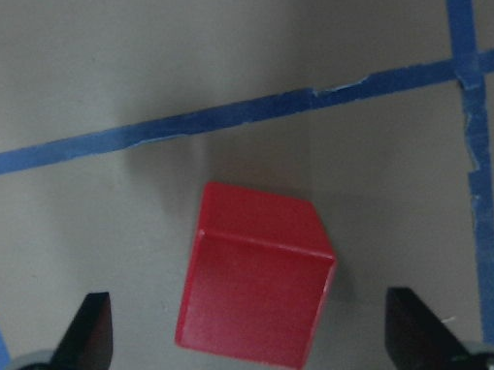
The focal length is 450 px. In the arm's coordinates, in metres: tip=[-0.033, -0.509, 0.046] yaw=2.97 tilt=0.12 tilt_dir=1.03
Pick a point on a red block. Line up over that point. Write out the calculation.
Red block: pixel (262, 261)
Where the gripper would land: (245, 300)
Gap right in the image ≈ 0.007 m
Gap up in the image ≈ 0.014 m
Image right, in the arm's axes = (cos(yaw), sin(yaw)) = (cos(2.97), sin(2.97)) = (-0.985, 0.171)
Image up, in the arm's axes = (-sin(yaw), cos(yaw)) = (-0.171, -0.985)
Move = gap right * image right + gap up * image up = 0.007 * (-0.985, 0.171) + 0.014 * (-0.171, -0.985) = (-0.009, -0.013) m
Target = tip + move = (-0.033, -0.509) + (-0.009, -0.013) = (-0.042, -0.522) m
Length of the move = sqrt((-0.009)^2 + (-0.013)^2) = 0.016 m
Lined up already (within 0.02 m)? 0.016 < 0.02, so yes
